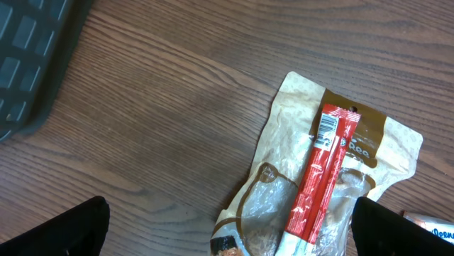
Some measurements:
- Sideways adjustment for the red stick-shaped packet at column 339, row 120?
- 103 mm to the right, approximately.
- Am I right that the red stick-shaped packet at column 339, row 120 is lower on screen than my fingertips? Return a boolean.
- False.
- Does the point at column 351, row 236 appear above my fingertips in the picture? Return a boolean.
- False.
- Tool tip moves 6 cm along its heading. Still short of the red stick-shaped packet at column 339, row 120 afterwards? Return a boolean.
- true
